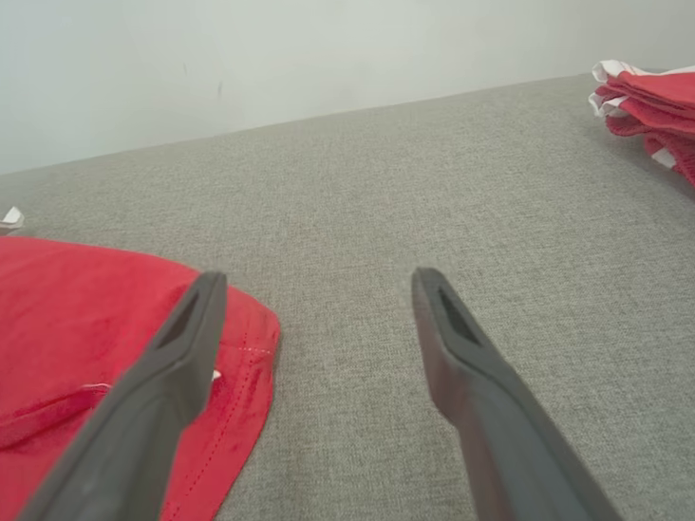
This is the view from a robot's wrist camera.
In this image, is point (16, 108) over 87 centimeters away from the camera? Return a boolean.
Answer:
false
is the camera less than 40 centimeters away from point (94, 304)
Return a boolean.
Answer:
true
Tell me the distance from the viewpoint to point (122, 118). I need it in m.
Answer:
0.590 meters
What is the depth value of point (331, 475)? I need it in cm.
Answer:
16.1 centimeters
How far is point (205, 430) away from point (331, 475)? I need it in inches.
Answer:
2.0 inches
